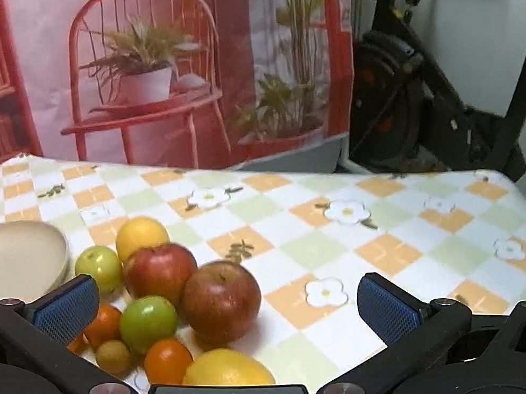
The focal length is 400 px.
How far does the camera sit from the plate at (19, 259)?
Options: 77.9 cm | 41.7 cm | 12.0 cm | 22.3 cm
41.7 cm

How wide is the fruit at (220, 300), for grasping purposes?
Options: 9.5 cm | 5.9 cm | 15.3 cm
5.9 cm

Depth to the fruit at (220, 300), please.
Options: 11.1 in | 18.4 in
11.1 in

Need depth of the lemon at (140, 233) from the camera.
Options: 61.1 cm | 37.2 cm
37.2 cm

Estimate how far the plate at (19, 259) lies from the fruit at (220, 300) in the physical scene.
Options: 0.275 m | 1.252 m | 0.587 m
0.275 m

